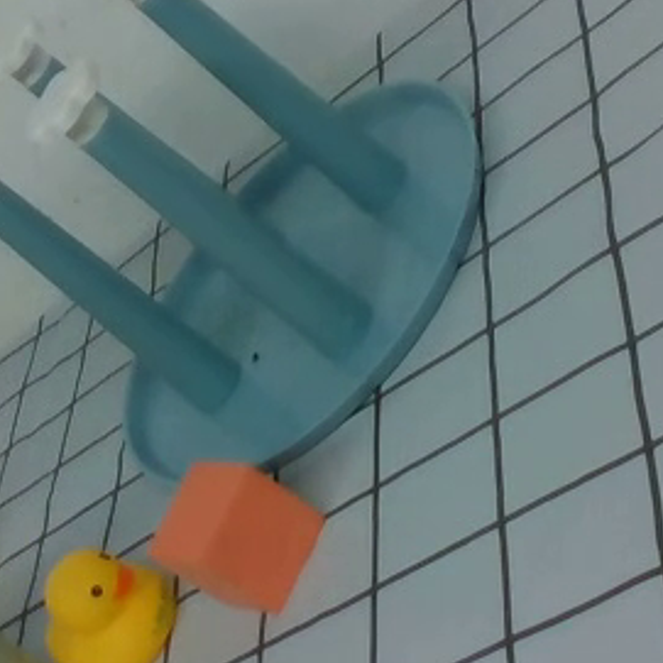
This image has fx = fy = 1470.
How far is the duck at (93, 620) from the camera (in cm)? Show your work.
Actual size ~ 3.8 cm
Endpoints: (50, 620), (174, 620)
Apparent size = 174 - 50 = 124 px
Distance = focal length * actual size / apparent size = 1470 * 3.8 / 124 = 45.0 cm
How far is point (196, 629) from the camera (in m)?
0.446
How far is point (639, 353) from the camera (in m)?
0.372
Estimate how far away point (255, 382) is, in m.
0.492
